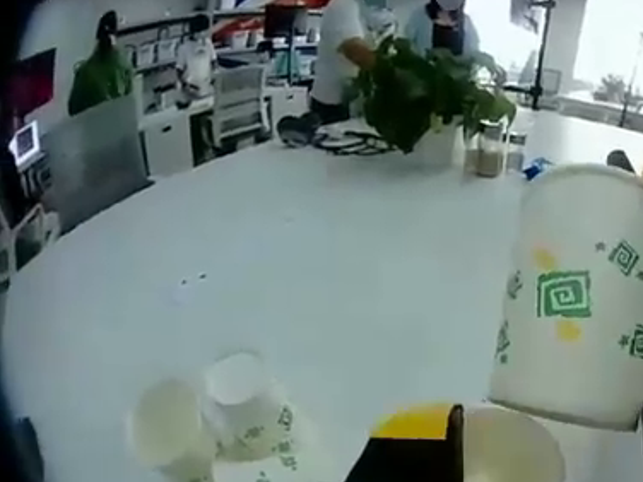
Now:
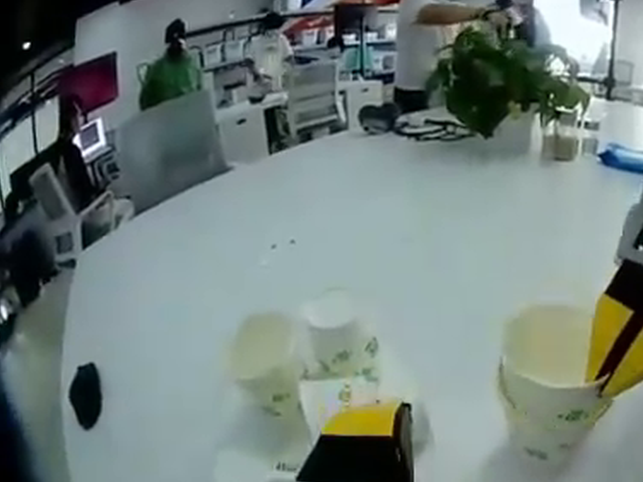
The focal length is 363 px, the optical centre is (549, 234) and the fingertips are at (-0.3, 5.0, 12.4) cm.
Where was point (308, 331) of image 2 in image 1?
[214, 406]
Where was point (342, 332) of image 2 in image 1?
[249, 408]
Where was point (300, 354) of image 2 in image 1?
[210, 428]
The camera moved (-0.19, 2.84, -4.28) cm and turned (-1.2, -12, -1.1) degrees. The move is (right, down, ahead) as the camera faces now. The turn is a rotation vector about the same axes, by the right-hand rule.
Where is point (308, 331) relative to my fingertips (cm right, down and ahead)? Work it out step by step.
Same point in image 1: (214, 406)
Lens distortion: too large to triangulate
Depth by eye ≈ 22.0 cm
Right of the camera ≈ -18.0 cm
Down from the camera ≈ 7.3 cm
From the fingertips = (right, down, depth) - fingertips = (-18.0, 7.3, 22.0) - (-0.3, 5.0, 12.4) = (-17.7, 2.3, 9.6) cm
If I closed now, would that point be between the fingertips? no
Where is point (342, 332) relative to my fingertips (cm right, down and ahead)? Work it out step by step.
Same point in image 1: (249, 408)
Lens distortion: too large to triangulate
Depth by eye ≈ 22.7 cm
Right of the camera ≈ -15.1 cm
Down from the camera ≈ 7.2 cm
From the fingertips = (right, down, depth) - fingertips = (-15.1, 7.2, 22.7) - (-0.3, 5.0, 12.4) = (-14.8, 2.2, 10.3) cm
If I closed now, would that point be between the fingertips? no
